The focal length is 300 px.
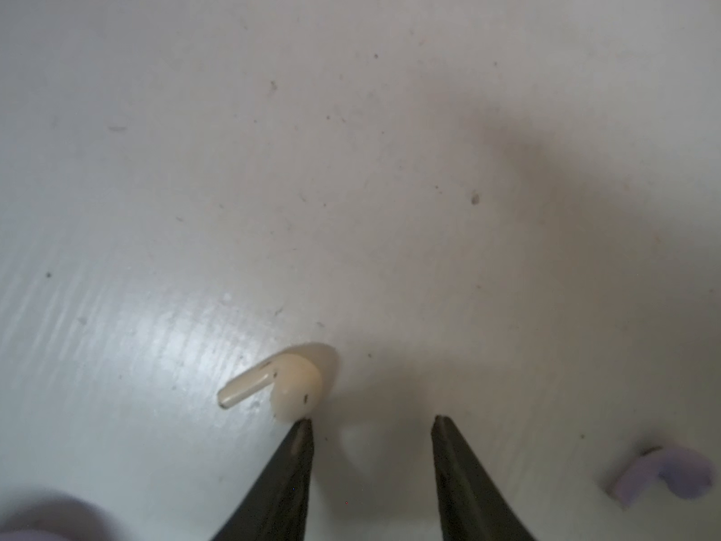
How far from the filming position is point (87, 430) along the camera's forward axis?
0.097m

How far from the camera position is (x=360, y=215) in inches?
3.91

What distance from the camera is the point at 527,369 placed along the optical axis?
103 millimetres

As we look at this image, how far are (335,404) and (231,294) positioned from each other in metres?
0.047

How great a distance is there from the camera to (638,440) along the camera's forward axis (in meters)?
0.105

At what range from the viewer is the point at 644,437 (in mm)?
105

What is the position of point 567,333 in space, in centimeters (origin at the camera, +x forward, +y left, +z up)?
(10.3, -7.2, -2.0)

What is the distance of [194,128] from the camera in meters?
0.096

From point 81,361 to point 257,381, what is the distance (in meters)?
0.052

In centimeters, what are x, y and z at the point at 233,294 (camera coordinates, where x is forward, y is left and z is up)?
(9.8, 4.0, -0.7)

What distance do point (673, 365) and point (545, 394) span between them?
0.162 ft

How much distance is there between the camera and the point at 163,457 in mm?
98

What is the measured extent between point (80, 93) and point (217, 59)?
0.041m

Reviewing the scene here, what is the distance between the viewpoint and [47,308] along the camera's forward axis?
3.74 inches

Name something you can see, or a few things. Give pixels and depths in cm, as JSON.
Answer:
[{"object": "lavender earbud", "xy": [674, 472], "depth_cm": 10.0}, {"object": "loose cream earbud", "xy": [291, 379], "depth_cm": 9.7}]
